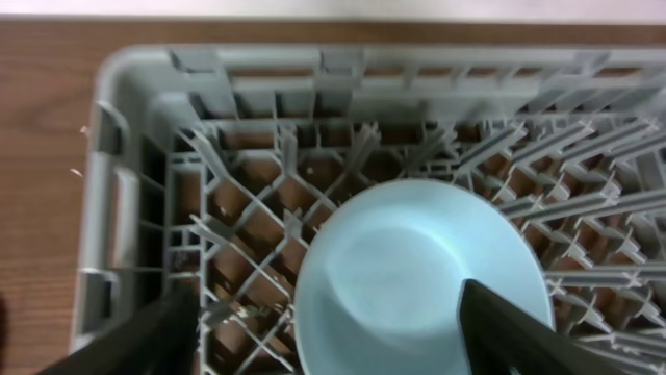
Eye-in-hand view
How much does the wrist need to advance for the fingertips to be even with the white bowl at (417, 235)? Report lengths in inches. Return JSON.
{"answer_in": 3.5}
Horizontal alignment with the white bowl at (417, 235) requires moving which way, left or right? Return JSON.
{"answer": "right"}
